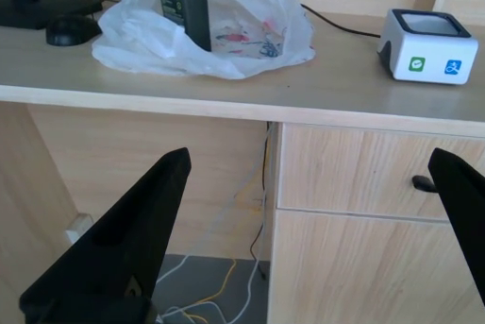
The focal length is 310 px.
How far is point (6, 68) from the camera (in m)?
0.37
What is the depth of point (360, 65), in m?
0.42
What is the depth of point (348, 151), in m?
0.36
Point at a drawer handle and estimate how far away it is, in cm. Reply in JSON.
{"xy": [423, 182], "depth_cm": 37.1}
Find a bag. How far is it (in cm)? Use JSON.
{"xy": [261, 26], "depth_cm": 50.4}
